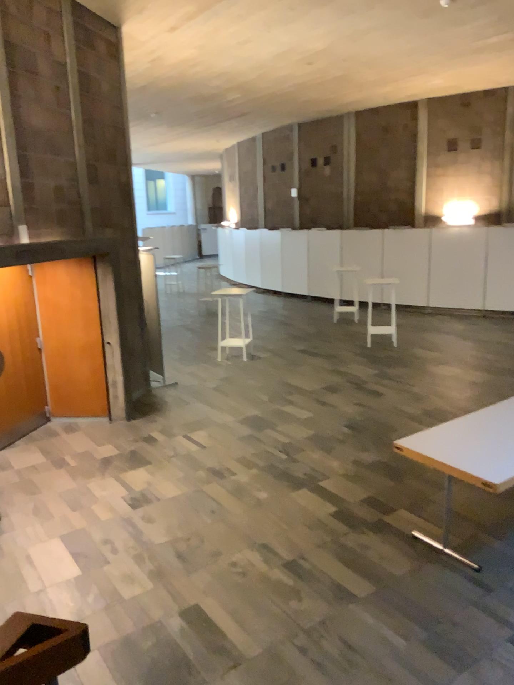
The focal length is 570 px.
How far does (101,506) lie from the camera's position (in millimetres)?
4863

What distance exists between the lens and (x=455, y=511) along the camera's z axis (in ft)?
15.0

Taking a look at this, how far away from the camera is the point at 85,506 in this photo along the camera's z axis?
488cm

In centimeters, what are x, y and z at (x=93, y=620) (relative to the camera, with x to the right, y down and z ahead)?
(-101, 177, 351)

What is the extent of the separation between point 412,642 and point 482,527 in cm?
141

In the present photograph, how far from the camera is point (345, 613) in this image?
138 inches

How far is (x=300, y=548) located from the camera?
4.18 metres

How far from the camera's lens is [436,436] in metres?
4.32

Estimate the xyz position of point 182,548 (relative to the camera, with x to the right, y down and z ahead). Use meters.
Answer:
(-0.55, 1.60, 4.24)

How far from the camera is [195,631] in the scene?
3393 millimetres

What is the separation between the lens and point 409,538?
4246mm

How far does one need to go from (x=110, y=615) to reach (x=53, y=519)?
138 centimetres

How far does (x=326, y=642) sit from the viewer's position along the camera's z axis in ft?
10.7

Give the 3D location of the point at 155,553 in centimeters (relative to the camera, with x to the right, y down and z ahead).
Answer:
(-74, 162, 418)
